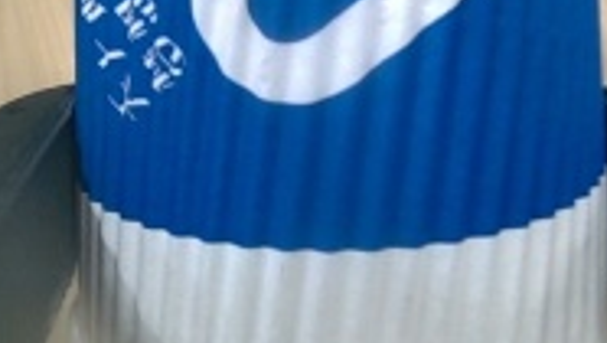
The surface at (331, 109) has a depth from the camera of 0.060 m.
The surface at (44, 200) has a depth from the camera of 0.071 m.
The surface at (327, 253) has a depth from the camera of 0.062 m.
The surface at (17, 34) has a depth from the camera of 0.256 m.
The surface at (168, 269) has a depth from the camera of 0.067 m.
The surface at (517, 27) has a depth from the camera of 0.062 m.
